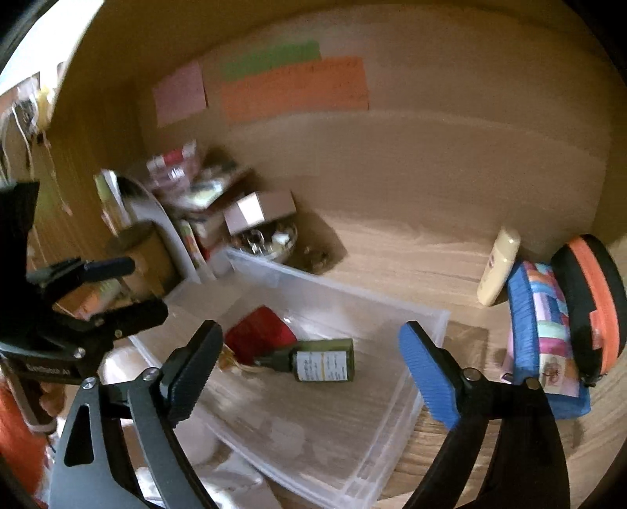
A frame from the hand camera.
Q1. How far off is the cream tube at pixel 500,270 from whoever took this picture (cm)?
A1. 20.8

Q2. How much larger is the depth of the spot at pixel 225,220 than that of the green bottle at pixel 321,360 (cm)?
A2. 13.5

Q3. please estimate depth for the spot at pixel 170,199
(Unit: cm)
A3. 29.1

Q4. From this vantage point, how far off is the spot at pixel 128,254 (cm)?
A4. 26.3

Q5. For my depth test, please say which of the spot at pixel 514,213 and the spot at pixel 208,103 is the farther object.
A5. spot at pixel 208,103

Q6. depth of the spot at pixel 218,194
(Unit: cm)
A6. 28.8

